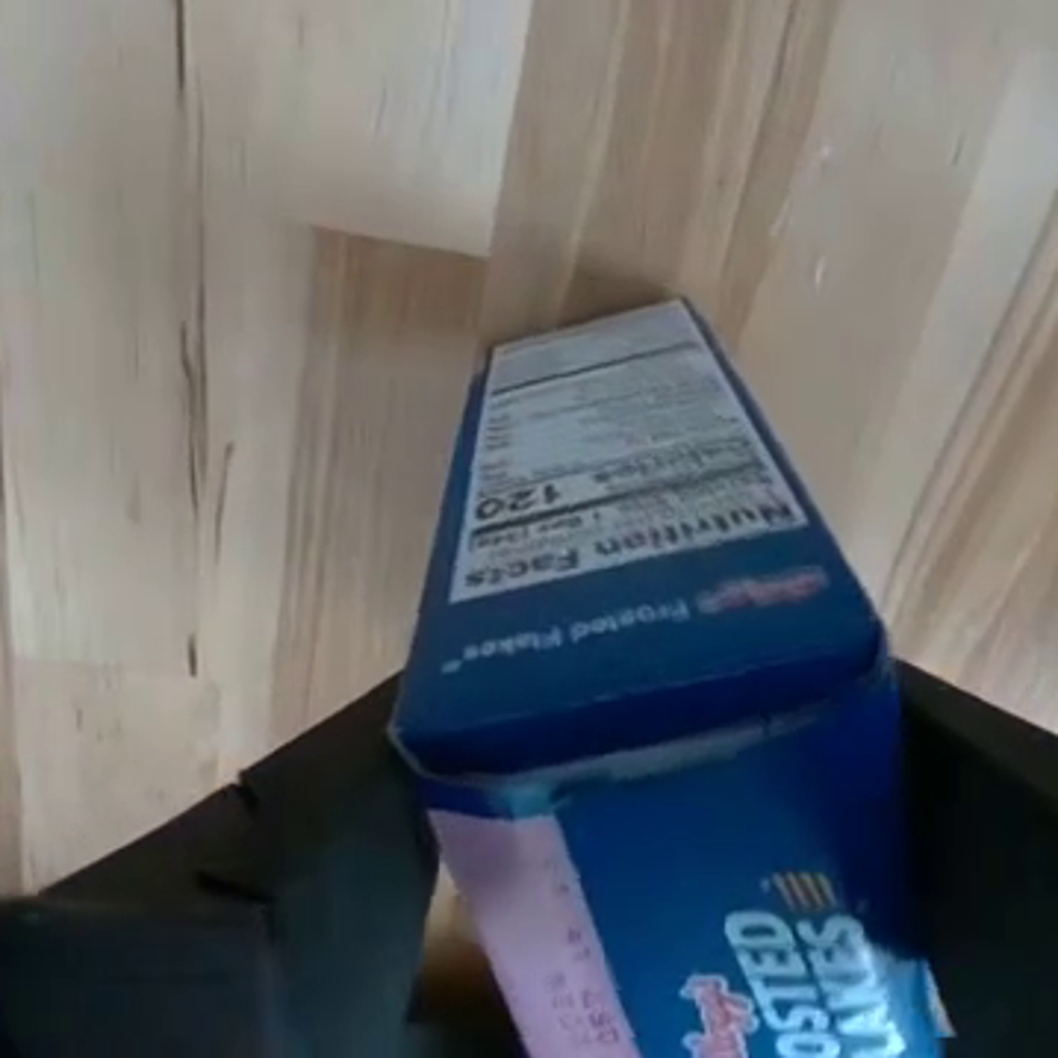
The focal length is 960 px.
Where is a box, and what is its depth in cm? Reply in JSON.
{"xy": [646, 720], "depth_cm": 7.6}
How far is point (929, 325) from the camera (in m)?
0.193
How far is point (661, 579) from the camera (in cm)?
8.9
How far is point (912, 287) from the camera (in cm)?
19.0
